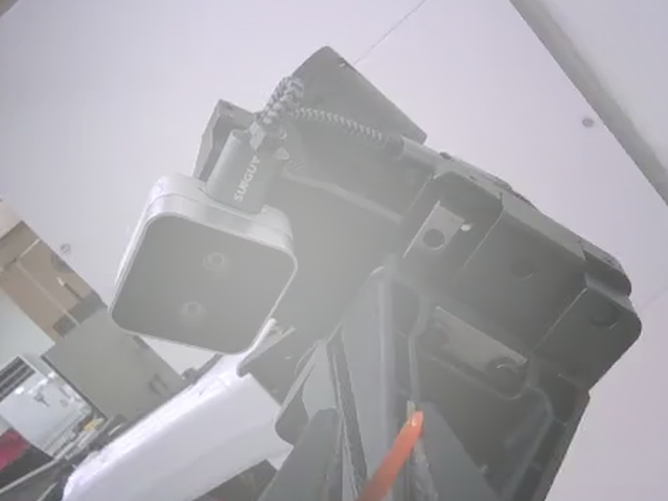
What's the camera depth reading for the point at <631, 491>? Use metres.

0.647

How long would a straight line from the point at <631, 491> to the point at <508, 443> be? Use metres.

0.643

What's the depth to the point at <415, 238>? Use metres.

0.157

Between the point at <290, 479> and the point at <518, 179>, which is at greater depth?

point at <518, 179>

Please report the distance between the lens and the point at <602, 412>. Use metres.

0.783

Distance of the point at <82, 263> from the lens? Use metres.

0.884

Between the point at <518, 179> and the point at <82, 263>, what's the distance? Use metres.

0.691

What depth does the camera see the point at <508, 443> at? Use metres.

0.140

